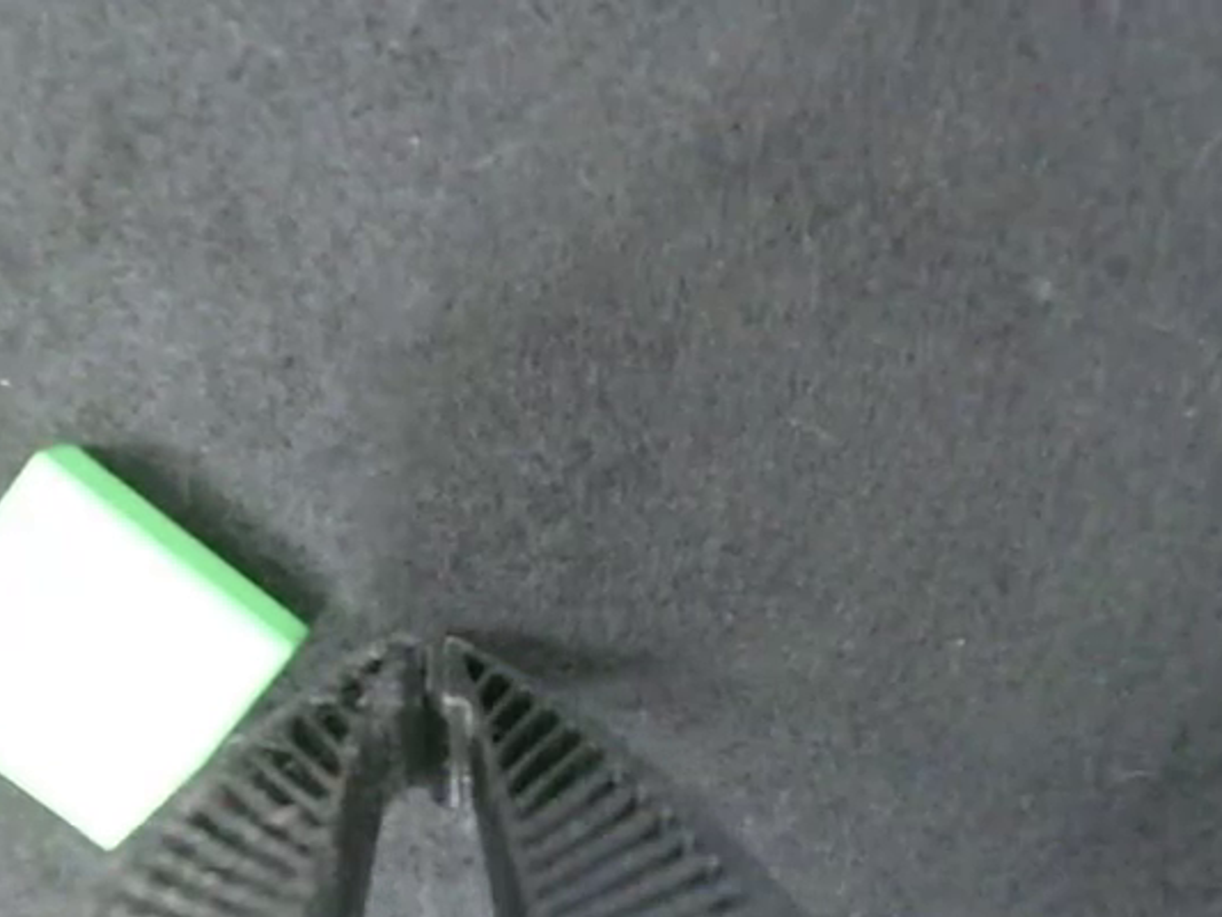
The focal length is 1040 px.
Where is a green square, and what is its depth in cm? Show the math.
Pixel: (90, 652)
Endpoints: (1, 771), (181, 530)
Apparent size = sqrt((181 - 1)^2 + (771 - 530)^2) = 301 px
Actual size: about 3.6 cm
Distance = focal length * actual size / apparent size = 1040 * 3.6 / 301 = 12.4 cm
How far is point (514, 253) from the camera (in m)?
0.114
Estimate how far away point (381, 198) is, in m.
0.114
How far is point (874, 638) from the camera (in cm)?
12.0
